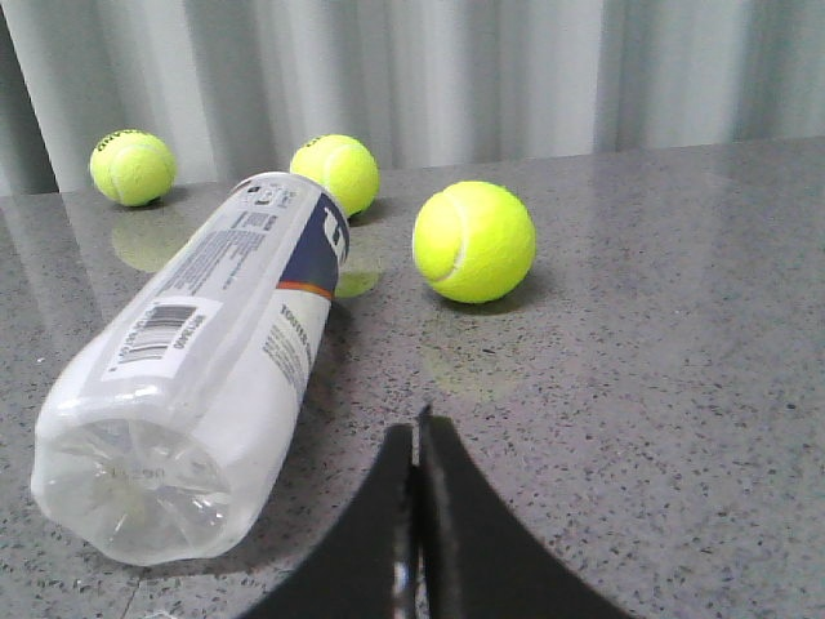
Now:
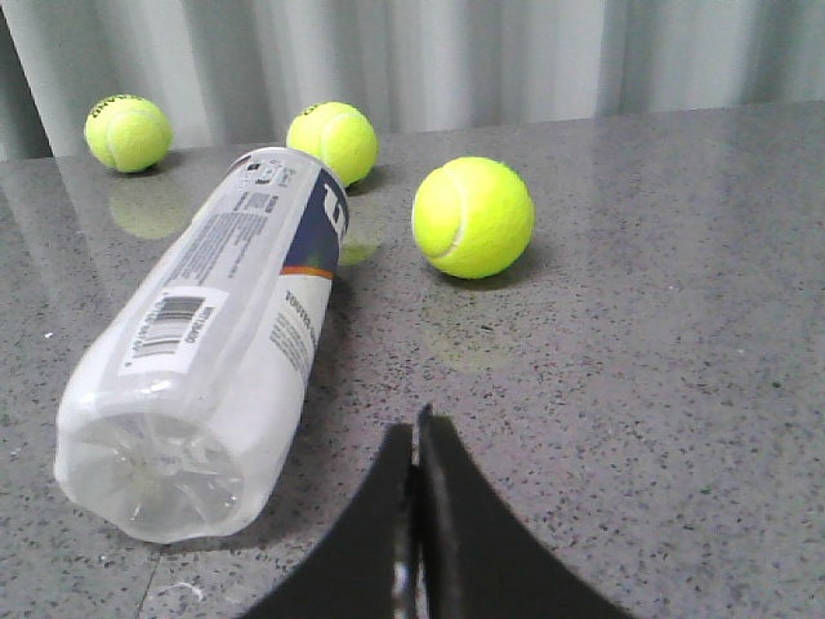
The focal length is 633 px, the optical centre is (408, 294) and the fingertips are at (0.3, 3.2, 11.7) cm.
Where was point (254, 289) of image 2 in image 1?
[248, 301]
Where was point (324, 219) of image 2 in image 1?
[323, 240]
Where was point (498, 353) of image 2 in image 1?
[500, 376]
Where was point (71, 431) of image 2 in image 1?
[49, 439]
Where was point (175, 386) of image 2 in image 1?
[161, 391]
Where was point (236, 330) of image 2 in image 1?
[227, 339]
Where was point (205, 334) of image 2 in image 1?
[195, 341]
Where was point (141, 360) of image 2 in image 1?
[126, 365]
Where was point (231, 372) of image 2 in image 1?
[220, 379]
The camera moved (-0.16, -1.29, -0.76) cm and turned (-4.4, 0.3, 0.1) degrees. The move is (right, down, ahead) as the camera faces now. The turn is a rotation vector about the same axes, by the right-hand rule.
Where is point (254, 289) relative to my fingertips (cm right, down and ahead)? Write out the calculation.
Same point in image 1: (248, 301)
Lens distortion: small
With the camera's turn undone = (248, 301) rotated by (4.4, -0.3, -0.1) degrees = (244, 253)
Parallax in y = 253 - 289 = -36 px
Pixels from centre = 253 - 294 = -41 px
Depth = (focal length * move down - pixels from centre * move ahead) / parallax = (633 * (-1.29) - (-41) * (-0.76)) / (-36) = (-816.57 - 31.16) / (-36) = -847.73 / (-36) = 23.5 cm
Right of the camera = (x - centre x) * depth / focal length = (254 - 408) * 23.5 / 633 = -5.7 cm
Down from the camera = (y - centre y) * depth / focal length = (289 - 294) * 23.5 / 633 = -0.2 cm
Offset = (right, down, depth) - fingertips = (-5.7, -0.2, 23.5) - (0.3, 3.2, 11.7) = (-6.0, -3.4, 11.8) cm
Between the fingers? no
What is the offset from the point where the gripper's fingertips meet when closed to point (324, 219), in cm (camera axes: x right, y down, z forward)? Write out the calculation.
Same point in image 1: (323, 240)
Lens distortion: small
With the camera's turn undone = (323, 240) rotated by (4.4, -0.3, -0.1) degrees = (319, 191)
Parallax in y = 191 - 219 = -28 px
Pixels from centre = 191 - 294 = -103 px
Depth = (focal length * move down - pixels from centre * move ahead) / parallax = (633 * (-1.29) - (-103) * (-0.76)) / (-28) = (-816.57 - 78.28) / (-28) = -894.85 / (-28) = 32.0 cm
Right of the camera = (x - centre x) * depth / focal length = (324 - 408) * 32.0 / 633 = -4.2 cm
Down from the camera = (y - centre y) * depth / focal length = (219 - 294) * 32.0 / 633 = -3.8 cm
Offset = (right, down, depth) - fingertips = (-4.2, -3.8, 32.0) - (0.3, 3.2, 11.7) = (-4.5, -7.0, 20.3) cm
Between the fingers? no
